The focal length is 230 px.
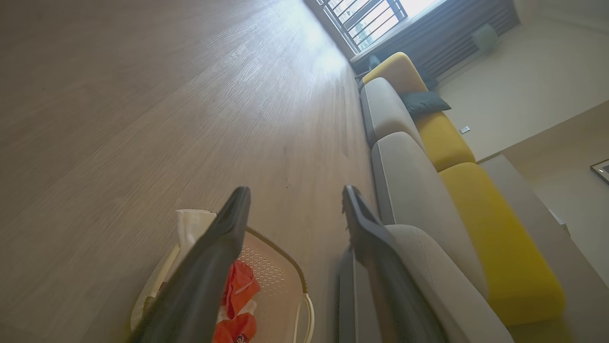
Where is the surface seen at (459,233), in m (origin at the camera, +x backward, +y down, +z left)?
(-1.220, 0.371, -0.843)

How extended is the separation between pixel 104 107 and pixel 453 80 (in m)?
3.859

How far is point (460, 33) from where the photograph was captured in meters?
3.152

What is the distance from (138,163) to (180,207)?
137mm

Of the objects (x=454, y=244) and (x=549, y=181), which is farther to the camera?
(x=549, y=181)

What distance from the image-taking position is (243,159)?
0.782 m

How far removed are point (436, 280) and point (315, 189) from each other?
1.833 ft

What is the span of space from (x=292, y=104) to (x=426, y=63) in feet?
10.203

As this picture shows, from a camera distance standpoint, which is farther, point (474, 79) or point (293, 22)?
point (474, 79)

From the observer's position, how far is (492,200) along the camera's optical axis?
1.578 metres

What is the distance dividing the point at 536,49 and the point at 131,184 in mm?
3981

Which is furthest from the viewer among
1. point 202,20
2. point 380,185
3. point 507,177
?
point 507,177

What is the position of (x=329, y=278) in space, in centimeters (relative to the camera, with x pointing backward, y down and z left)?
(-81.6, 40.7, -9.8)

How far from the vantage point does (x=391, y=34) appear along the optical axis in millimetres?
3331

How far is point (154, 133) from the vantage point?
0.586 meters

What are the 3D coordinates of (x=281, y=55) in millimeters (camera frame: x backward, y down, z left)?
(-1505, -707, 135)

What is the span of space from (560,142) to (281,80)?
2.588m

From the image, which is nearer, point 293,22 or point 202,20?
point 202,20

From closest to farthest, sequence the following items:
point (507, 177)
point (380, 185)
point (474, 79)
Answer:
point (380, 185)
point (507, 177)
point (474, 79)

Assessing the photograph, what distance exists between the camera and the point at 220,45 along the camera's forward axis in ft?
3.333

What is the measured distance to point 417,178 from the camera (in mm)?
1373

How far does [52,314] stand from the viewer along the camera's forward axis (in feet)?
1.042

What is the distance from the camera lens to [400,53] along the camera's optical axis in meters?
2.743
